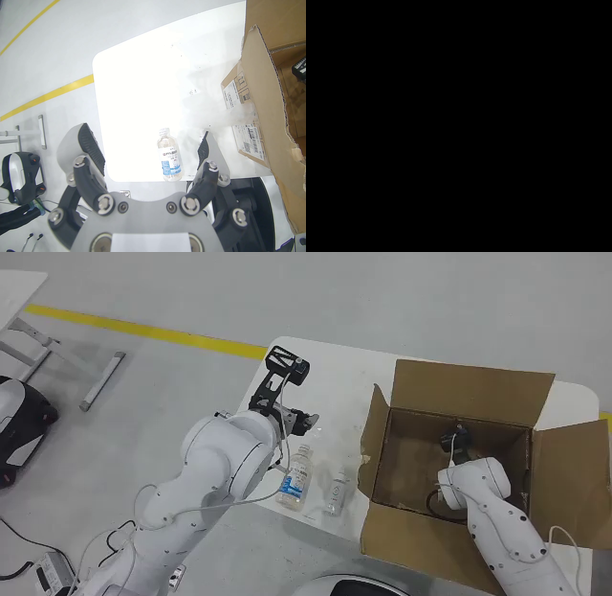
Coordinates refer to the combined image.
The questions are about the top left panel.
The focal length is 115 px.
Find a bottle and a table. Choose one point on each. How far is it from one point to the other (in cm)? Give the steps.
Bottle: at (170, 157), depth ≈ 36.9 cm
Table: at (143, 78), depth ≈ 45.6 cm
Difference in the image plane ≈ 30.7 cm
Depth difference = 45.6 − 36.9 = 8.7 cm
Distance = √(difference in the image plane² + depth difference²) = √(30.7² + 8.7²) = 31.9 cm
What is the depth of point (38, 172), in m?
1.507
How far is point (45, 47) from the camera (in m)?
1.560
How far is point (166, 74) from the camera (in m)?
0.429
